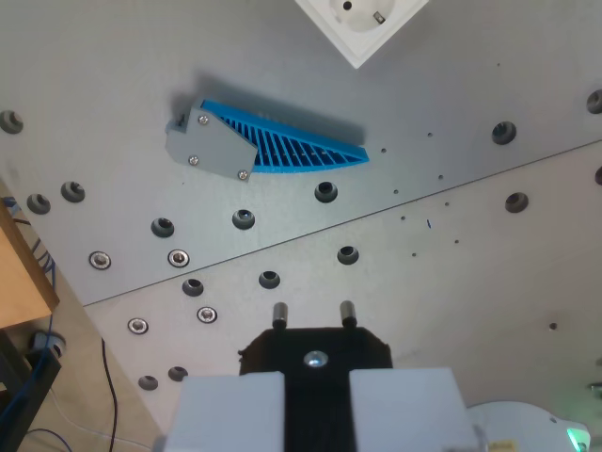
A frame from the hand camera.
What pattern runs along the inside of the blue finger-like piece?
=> A row of slanted ribs with gaps
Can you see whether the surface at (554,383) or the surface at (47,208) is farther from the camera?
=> Comparing the surface at (47,208) and the surface at (554,383), the more distant object is the surface at (554,383).
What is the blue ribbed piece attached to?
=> It is attached to a grey bracket with screws in it.
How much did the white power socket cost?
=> Can't tell from the photo
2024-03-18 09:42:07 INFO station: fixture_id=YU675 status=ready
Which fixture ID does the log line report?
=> The log line reports the fixture ID YU675.
